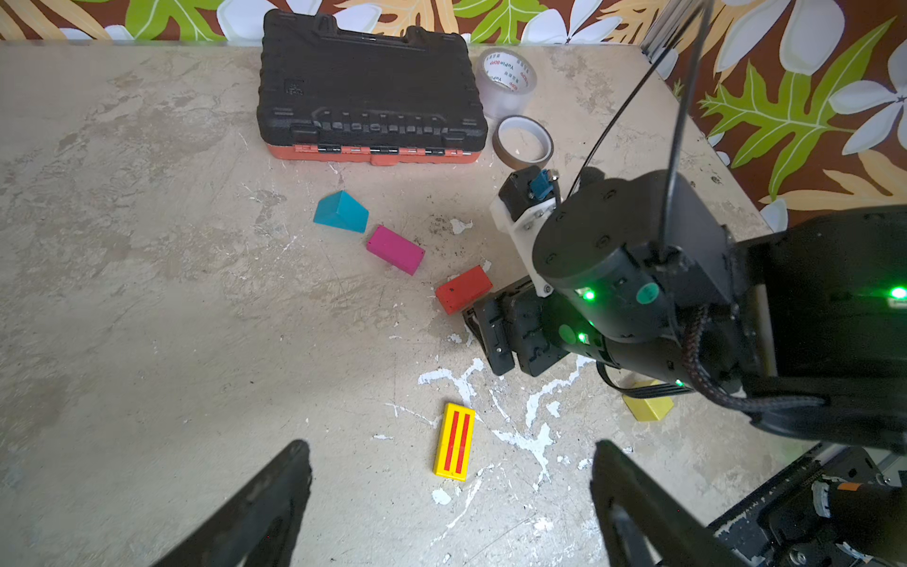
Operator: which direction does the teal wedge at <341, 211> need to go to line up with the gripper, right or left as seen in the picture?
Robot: Right
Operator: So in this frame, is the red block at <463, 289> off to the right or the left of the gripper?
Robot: Right
